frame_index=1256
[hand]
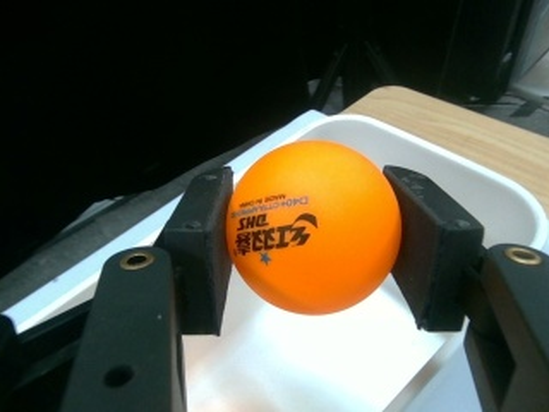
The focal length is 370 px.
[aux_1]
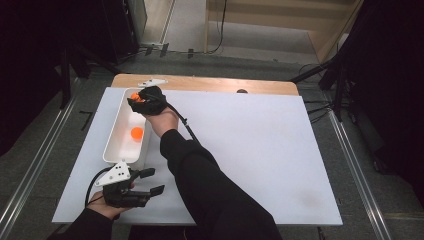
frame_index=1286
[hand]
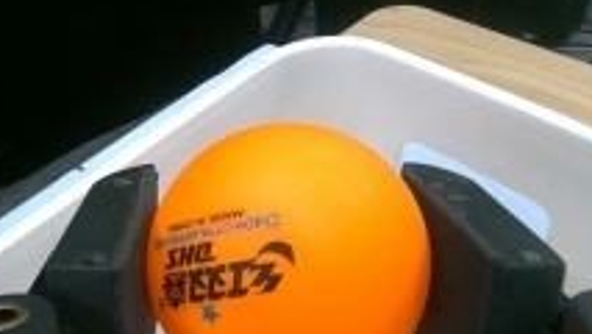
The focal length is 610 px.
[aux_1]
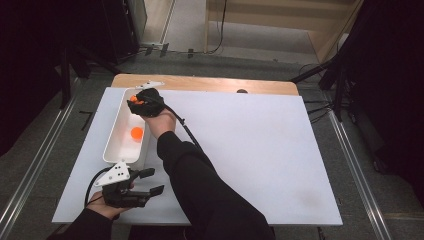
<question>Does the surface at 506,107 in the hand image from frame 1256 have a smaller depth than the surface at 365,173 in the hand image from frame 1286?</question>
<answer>Nope.</answer>
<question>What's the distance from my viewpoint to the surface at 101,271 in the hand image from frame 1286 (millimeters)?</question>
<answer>70</answer>
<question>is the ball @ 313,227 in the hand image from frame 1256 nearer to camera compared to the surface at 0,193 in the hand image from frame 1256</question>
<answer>Yep.</answer>
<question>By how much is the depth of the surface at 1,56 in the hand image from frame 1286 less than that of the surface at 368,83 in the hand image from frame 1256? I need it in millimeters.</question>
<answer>347</answer>
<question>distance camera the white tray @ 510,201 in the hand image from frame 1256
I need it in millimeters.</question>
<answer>125</answer>
